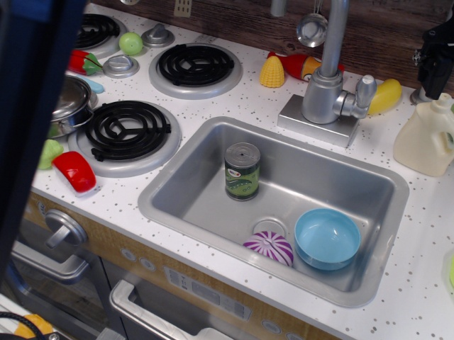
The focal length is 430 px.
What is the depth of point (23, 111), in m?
0.124
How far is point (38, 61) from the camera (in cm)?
11.7
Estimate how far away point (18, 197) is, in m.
0.142
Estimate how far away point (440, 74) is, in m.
0.358
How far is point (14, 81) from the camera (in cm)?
11.7
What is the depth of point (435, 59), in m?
0.352
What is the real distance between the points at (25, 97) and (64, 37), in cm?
2.0
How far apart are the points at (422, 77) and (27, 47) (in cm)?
36.6
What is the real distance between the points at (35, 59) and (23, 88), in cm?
0.9
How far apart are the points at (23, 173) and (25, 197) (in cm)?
1.1
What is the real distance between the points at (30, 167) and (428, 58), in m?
0.328
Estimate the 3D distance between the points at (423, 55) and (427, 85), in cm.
3.2
